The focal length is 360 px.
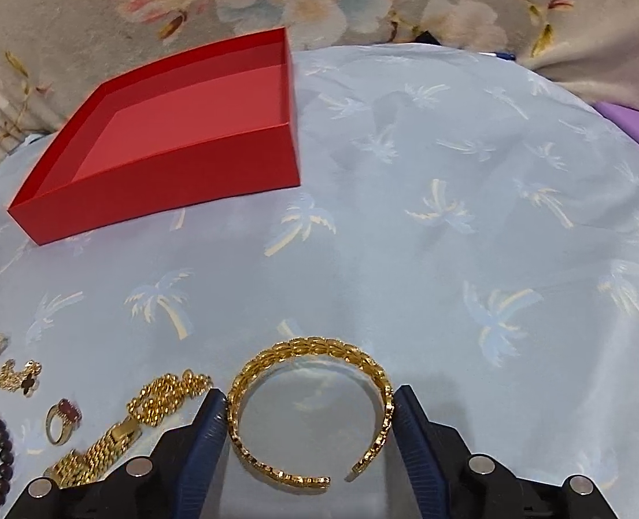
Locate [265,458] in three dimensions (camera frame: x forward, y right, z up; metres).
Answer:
(0.117, -0.020, -0.073)

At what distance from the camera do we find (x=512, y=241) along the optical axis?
0.19 m

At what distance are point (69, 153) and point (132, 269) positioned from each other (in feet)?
0.70

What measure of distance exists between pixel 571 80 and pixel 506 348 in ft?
1.56

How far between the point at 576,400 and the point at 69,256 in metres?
0.33

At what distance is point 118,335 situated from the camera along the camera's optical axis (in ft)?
0.54

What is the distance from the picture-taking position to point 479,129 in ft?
0.94

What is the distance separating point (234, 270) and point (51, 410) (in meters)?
0.13

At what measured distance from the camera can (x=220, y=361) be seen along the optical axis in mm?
150

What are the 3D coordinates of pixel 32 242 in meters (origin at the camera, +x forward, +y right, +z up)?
(0.252, -0.263, 0.027)

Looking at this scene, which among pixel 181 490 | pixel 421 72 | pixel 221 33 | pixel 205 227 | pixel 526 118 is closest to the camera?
pixel 181 490

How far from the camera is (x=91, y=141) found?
33.9cm

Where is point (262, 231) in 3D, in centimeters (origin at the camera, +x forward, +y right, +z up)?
(21.1, -3.4, 1.7)

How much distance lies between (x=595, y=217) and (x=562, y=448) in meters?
0.18

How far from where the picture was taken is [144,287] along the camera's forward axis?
189 mm

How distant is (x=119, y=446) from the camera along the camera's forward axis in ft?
0.39

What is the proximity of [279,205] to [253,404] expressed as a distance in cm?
13.2

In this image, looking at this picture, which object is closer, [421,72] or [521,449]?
[521,449]

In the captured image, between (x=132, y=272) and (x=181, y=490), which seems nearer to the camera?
(x=181, y=490)

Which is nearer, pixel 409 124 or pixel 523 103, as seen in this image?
pixel 409 124

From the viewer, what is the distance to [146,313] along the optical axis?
17.5 centimetres

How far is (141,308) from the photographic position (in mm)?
178

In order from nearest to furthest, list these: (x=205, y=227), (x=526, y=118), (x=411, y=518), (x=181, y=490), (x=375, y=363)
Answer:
(x=181, y=490), (x=411, y=518), (x=375, y=363), (x=205, y=227), (x=526, y=118)
